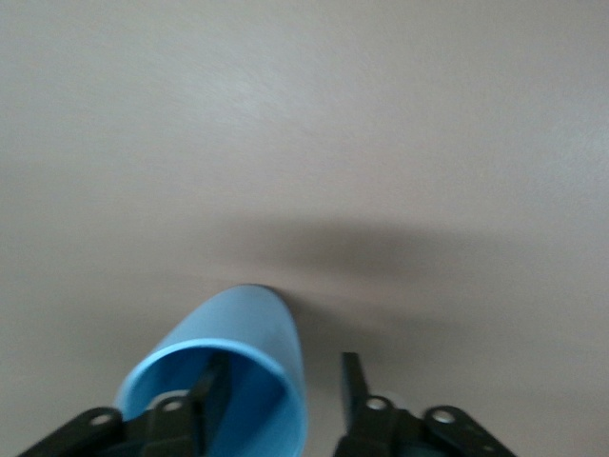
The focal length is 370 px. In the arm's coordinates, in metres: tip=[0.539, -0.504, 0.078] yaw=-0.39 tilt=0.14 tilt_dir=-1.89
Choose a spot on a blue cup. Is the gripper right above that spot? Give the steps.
Blue cup: at (245, 321)
Spot straight below the gripper: (286, 345)
Gap right in the image ≈ -0.018 m
Gap up in the image ≈ 0.018 m
Image right, in the arm's axes = (cos(yaw), sin(yaw)) = (cos(-0.39), sin(-0.39)) = (0.925, -0.380)
Image up, in the arm's axes = (-sin(yaw), cos(yaw)) = (0.380, 0.925)
Move = gap right × image right + gap up × image up = -0.018 × (0.925, -0.380) + 0.018 × (0.380, 0.925) = (-0.010, 0.023) m
Goal = tip + move = (0.539, -0.504) + (-0.010, 0.023) = (0.529, -0.481) m
Distance to move = √((-0.010)² + 0.023²) = 0.025 m
Lined up (within 0.02 m)? 0.025 ≥ 0.02, so no
